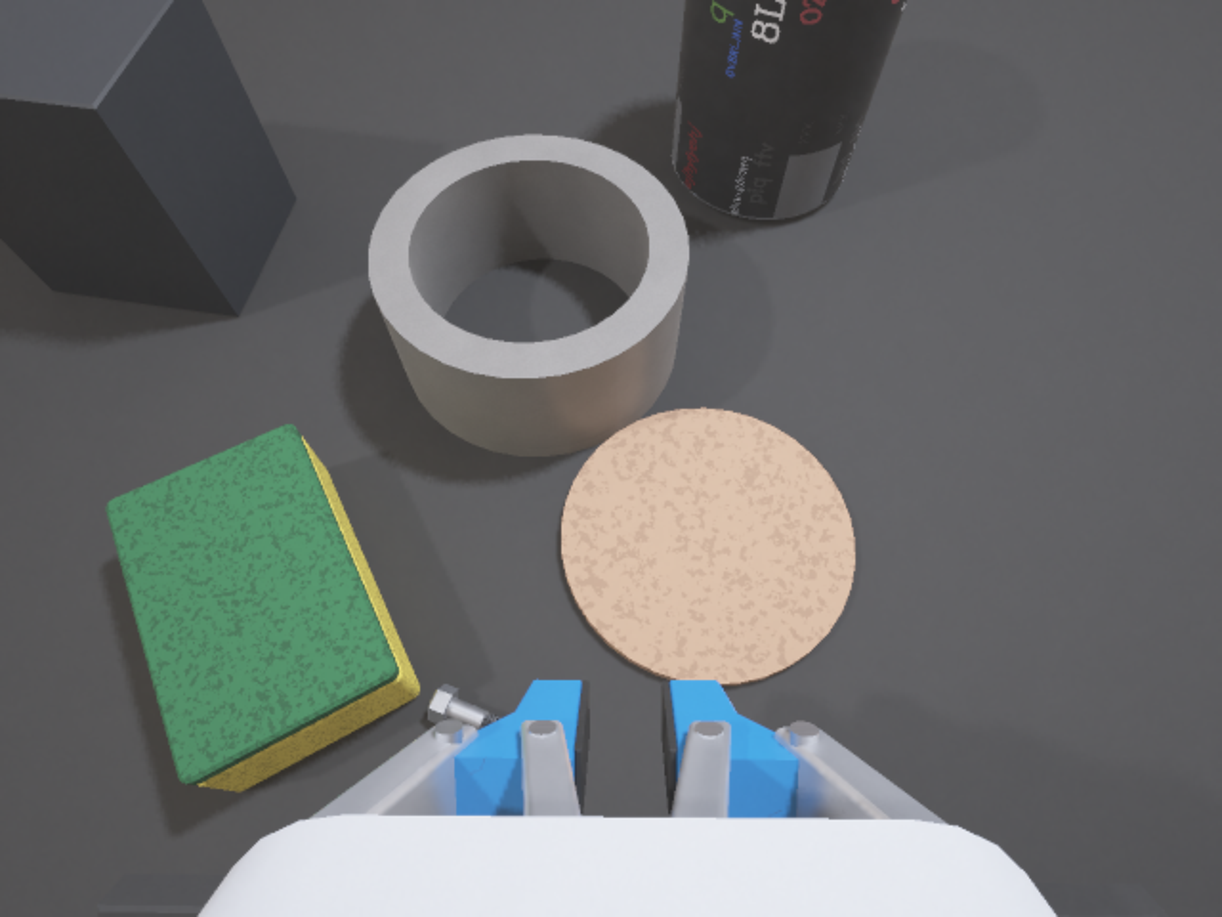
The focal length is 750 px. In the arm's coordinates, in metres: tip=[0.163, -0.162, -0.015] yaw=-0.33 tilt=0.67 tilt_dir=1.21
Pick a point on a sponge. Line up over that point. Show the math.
Sponge: at (256, 612)
Going straight down, the gripper lands at: (619, 753)
Gap right in the picture ≈ -0.096 m
Gap up in the picture ≈ 0.031 m
Picture right, in the arm's axes = (cos(yaw), sin(yaw)) = (cos(-0.33), sin(-0.33)) = (0.946, -0.324)
Picture up, in the arm's axes = (-sin(yaw), cos(yaw)) = (0.324, 0.946)
Move = gap right * picture right + gap up * picture up = -0.096 * (0.946, -0.324) + 0.031 * (0.324, 0.946) = (-0.081, 0.060) m
Goal = tip + move = (0.163, -0.162) + (-0.081, 0.060) = (0.082, -0.102) m
Distance to move = sqrt((-0.081)^2 + 0.060^2) = 0.101 m
Already lined up (within 0.02 m)? 0.101 >= 0.02, so no
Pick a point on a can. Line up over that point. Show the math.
Can: at (776, 98)
Going straight down, the gripper lands at: (619, 753)
Gap right in the picture ≈ 0.053 m
Gap up in the picture ≈ 0.201 m
Picture right, in the arm's axes = (cos(yaw), sin(yaw)) = (cos(-0.33), sin(-0.33)) = (0.946, -0.324)
Picture up, in the arm's axes = (-sin(yaw), cos(yaw)) = (0.324, 0.946)
Move = gap right * picture right + gap up * picture up = 0.053 * (0.946, -0.324) + 0.201 * (0.324, 0.946) = (0.115, 0.173) m
Goal = tip + move = (0.163, -0.162) + (0.115, 0.173) = (0.278, 0.011) m
Distance to move = sqrt(0.115^2 + 0.173^2) = 0.208 m
Already lined up (within 0.02 m)? 0.208 >= 0.02, so no
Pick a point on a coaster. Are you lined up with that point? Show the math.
Coaster: at (707, 547)
Going straight down, the gripper lands at: (619, 753)
Gap right in the picture ≈ 0.028 m
Gap up in the picture ≈ 0.060 m
Picture right, in the arm's axes = (cos(yaw), sin(yaw)) = (cos(-0.33), sin(-0.33)) = (0.946, -0.324)
Picture up, in the arm's axes = (-sin(yaw), cos(yaw)) = (0.324, 0.946)
Move = gap right * picture right + gap up * picture up = 0.028 * (0.946, -0.324) + 0.060 * (0.324, 0.946) = (0.046, 0.048) m
Goal = tip + move = (0.163, -0.162) + (0.046, 0.048) = (0.209, -0.114) m
Distance to move = sqrt(0.046^2 + 0.048^2) = 0.066 m
Lined up (within 0.02 m)? 0.066 >= 0.02, so no
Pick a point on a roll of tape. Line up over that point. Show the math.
Roll of tape: at (512, 224)
Going straight down, the gripper lands at: (619, 753)
Gap right in the picture ≈ -0.040 m
Gap up in the picture ≈ 0.181 m
Picture right, in the arm's axes = (cos(yaw), sin(yaw)) = (cos(-0.33), sin(-0.33)) = (0.946, -0.324)
Picture up, in the arm's axes = (-sin(yaw), cos(yaw)) = (0.324, 0.946)
Move = gap right * picture right + gap up * picture up = -0.040 * (0.946, -0.324) + 0.181 * (0.324, 0.946) = (0.021, 0.184) m
Goal = tip + move = (0.163, -0.162) + (0.021, 0.184) = (0.184, 0.022) m
Distance to move = sqrt(0.021^2 + 0.184^2) = 0.185 m
Already lined up (within 0.02 m)? 0.185 >= 0.02, so no
